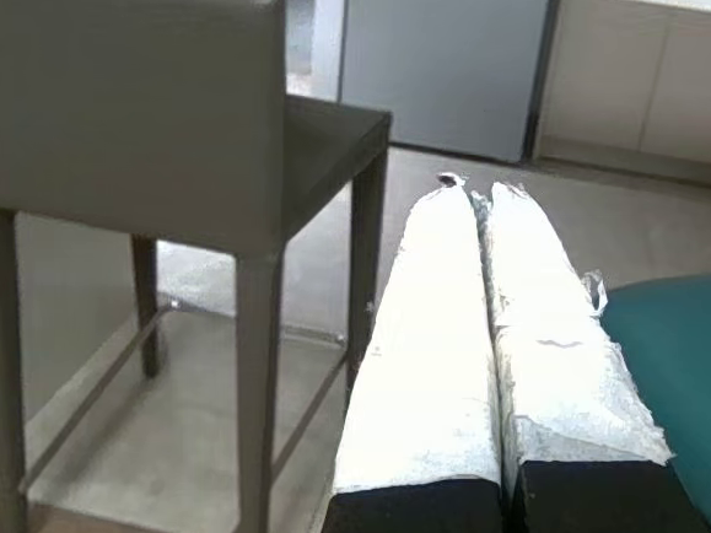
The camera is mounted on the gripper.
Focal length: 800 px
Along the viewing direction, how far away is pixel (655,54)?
2.4 metres
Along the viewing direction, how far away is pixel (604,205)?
2.3 metres
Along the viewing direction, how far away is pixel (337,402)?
1.4 metres
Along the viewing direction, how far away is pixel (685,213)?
2.3 metres
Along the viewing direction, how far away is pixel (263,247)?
0.8 metres
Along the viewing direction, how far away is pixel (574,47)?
2.4 metres
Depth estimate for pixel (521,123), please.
2.5 metres
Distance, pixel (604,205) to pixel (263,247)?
1.8 metres
